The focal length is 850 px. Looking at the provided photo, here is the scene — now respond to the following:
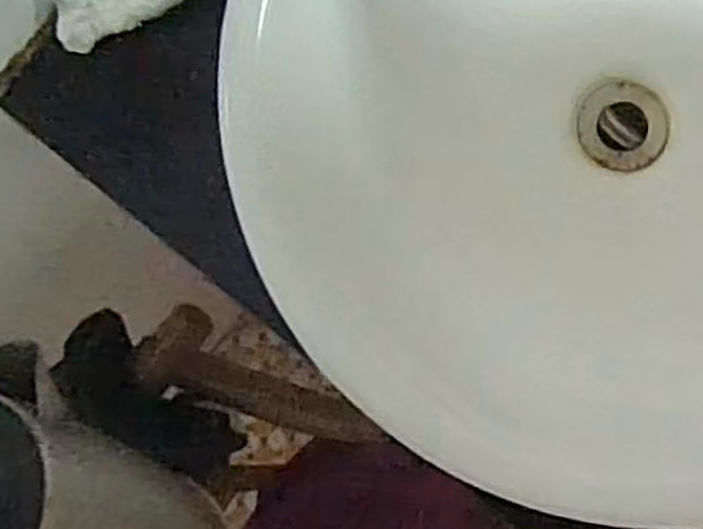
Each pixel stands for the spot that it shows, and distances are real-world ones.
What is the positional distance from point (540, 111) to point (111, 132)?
0.899ft

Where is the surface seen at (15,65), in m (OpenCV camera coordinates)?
(-0.204, -0.123, 0.545)

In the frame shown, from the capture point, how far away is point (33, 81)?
1.783 feet

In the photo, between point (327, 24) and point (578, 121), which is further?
point (578, 121)

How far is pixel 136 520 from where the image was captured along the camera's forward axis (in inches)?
17.80

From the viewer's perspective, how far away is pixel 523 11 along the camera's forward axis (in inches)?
21.48

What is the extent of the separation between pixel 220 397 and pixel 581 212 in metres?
0.437

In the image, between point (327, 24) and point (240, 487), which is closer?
point (327, 24)

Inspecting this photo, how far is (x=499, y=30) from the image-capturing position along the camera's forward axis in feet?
1.787

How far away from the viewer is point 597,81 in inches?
21.96

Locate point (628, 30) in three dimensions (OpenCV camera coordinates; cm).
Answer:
(18.7, -15.8, 54.9)

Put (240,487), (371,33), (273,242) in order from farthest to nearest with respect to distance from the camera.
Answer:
(240,487), (371,33), (273,242)

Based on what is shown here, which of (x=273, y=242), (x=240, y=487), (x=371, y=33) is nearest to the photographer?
(x=273, y=242)

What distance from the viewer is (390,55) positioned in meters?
0.522

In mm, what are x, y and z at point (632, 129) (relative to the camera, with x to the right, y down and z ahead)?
(191, -91, 556)

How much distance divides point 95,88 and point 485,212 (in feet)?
0.838

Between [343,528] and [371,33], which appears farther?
[343,528]

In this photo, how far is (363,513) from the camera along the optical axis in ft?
3.107

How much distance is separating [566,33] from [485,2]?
6.1 centimetres

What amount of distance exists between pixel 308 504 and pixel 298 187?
0.530 meters

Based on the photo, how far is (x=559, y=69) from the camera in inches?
21.90

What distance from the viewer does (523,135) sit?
55.9cm

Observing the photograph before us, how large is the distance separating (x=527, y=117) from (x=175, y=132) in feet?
0.749
